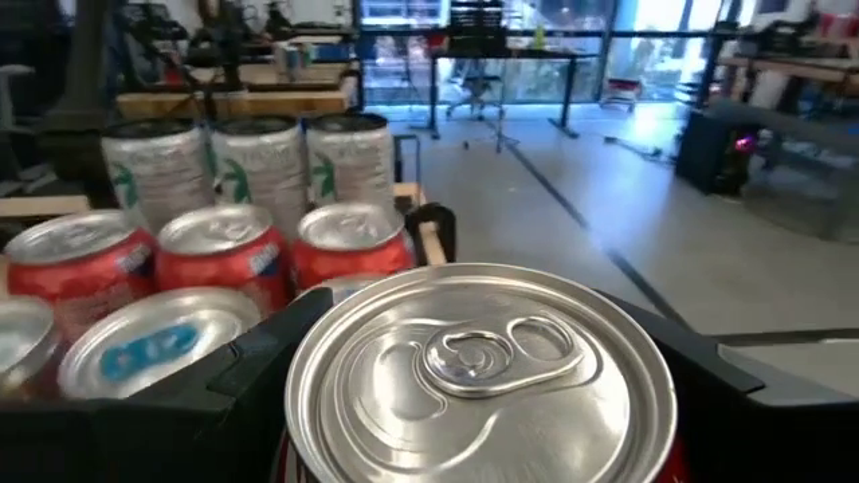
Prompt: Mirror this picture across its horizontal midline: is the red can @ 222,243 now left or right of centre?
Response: Left.

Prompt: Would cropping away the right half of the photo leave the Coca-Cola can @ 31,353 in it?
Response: Yes.

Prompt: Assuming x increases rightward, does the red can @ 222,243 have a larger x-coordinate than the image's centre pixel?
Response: No.

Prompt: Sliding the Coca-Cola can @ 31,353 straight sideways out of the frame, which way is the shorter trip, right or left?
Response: Left.

